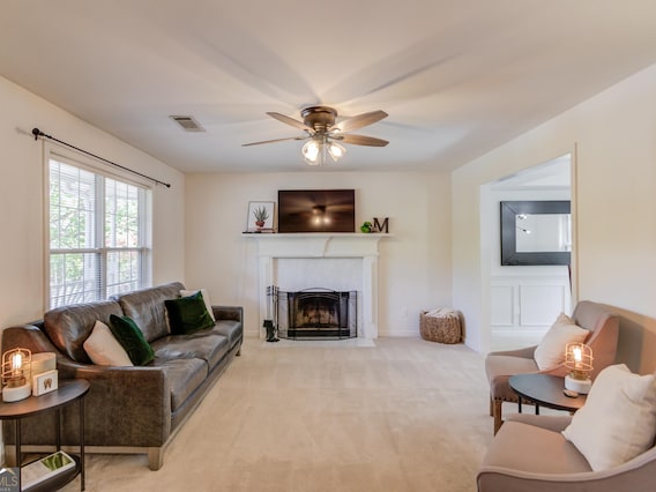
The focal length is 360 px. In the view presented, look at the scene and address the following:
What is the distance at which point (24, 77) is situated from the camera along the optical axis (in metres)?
2.30

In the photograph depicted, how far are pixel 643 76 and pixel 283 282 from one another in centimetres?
458

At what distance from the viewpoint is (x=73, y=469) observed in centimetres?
206

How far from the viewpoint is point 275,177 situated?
5598mm

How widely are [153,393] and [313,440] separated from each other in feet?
3.88

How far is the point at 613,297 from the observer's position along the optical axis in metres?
2.70

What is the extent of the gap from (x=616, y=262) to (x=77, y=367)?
3.81 m

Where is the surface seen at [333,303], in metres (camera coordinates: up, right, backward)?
(-0.91, 0.08, -5.70)

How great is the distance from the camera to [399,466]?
233cm

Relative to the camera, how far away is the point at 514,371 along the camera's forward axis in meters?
2.78

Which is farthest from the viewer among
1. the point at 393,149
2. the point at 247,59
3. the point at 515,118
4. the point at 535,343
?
the point at 535,343

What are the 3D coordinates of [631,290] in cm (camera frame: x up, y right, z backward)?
(-31, 210, -255)

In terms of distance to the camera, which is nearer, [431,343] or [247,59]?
[247,59]

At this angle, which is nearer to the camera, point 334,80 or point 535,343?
point 334,80

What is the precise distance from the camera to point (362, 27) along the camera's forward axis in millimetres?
1830

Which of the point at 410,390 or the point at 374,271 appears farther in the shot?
the point at 374,271

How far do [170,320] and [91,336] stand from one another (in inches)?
55.6

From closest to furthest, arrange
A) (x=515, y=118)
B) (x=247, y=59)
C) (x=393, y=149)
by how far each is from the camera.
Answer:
(x=247, y=59)
(x=515, y=118)
(x=393, y=149)

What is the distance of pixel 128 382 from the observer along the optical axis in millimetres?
2284

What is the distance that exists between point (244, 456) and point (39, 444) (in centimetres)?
133

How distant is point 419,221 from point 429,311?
55.5 inches

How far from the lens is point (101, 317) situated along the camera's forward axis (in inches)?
112

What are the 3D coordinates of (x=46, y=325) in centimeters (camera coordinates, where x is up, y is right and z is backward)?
(-56, -197, -244)
